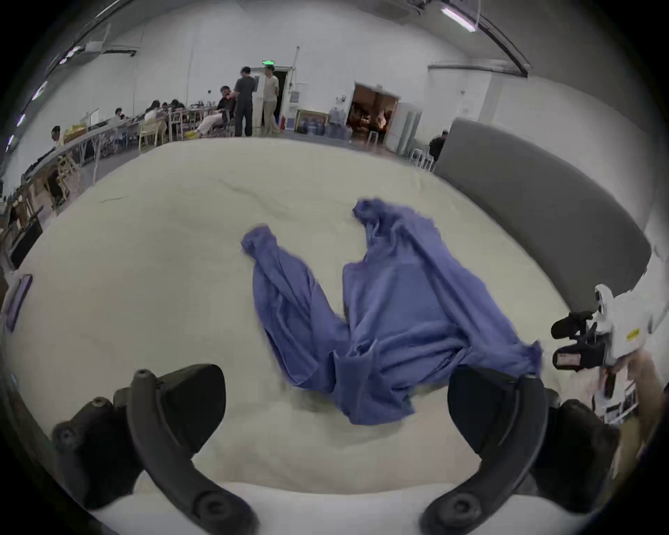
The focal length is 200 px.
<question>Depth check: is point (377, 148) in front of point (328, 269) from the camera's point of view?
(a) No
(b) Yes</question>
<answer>a</answer>
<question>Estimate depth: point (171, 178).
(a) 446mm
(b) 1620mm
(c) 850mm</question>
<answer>a</answer>
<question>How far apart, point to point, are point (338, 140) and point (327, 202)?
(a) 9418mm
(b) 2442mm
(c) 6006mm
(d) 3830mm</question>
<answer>c</answer>
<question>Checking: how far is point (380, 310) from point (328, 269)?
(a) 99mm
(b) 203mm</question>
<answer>a</answer>
